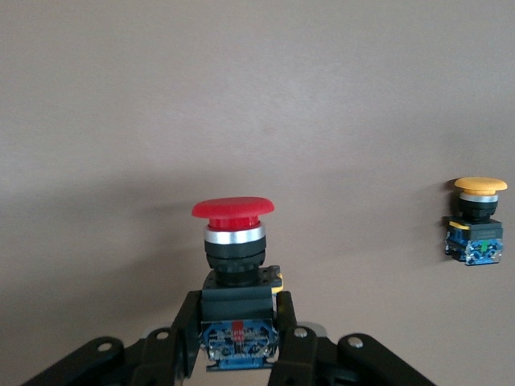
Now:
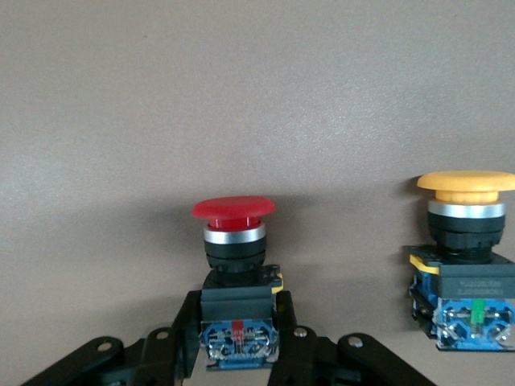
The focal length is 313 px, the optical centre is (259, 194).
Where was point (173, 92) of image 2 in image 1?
[328, 132]
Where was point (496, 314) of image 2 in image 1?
[491, 246]
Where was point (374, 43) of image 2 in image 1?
[436, 108]
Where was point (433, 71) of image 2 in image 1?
[462, 124]
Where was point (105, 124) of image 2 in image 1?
[285, 150]
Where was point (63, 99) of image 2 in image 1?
[258, 134]
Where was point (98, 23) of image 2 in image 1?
[284, 87]
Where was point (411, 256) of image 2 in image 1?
[450, 222]
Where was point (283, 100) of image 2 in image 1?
[388, 138]
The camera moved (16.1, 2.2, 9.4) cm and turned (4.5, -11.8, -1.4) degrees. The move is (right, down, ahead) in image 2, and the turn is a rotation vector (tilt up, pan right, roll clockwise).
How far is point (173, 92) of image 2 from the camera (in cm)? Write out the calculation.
Match in image 1: (328, 132)
Lens distortion: small
Without the rotation = (328, 132) rotated by (-4.5, 11.8, 1.4) degrees = (400, 156)
Shift in x = 400 - 173 = 227 px
Pixels from centre = 400 - 259 = 141 px
Depth = (focal length * move right - pixels from centre * move ahead) / shift = (313 * 16.1 - 141 * 9.4) / 227 = (5039.3 - 1325.4) / 227 = 3713.9 / 227 = 16.4 cm
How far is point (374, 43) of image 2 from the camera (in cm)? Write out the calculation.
Match in image 1: (436, 108)
Lens distortion: small
Without the rotation = (436, 108) rotated by (-4.5, 11.8, 1.4) degrees = (531, 128)
Shift in x = 531 - 374 = 157 px
Pixels from centre = 531 - 259 = 272 px
Depth = (focal length * move right - pixels from centre * move ahead) / shift = (313 * 16.1 - 272 * 9.4) / 157 = (5039.3 - 2556.8) / 157 = 2482.5 / 157 = 15.8 cm
